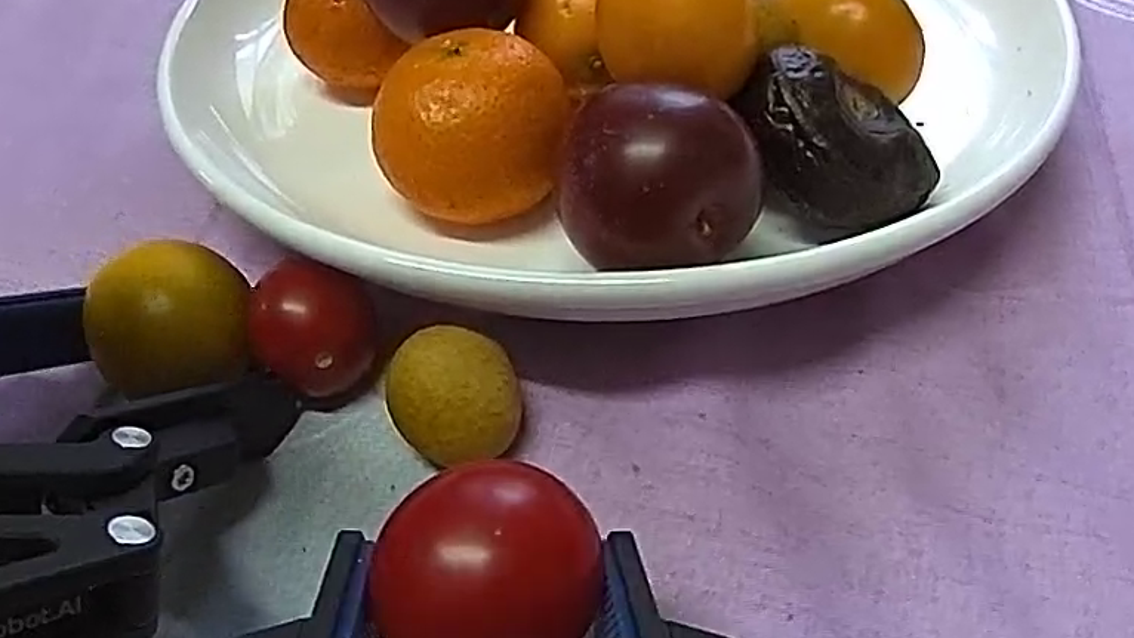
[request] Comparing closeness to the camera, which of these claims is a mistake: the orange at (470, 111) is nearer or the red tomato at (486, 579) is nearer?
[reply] the orange is nearer
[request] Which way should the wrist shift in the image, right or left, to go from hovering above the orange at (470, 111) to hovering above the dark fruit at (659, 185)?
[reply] right
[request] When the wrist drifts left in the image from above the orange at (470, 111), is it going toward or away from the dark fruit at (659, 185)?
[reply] away from
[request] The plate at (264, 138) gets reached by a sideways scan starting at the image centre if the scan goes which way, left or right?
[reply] left
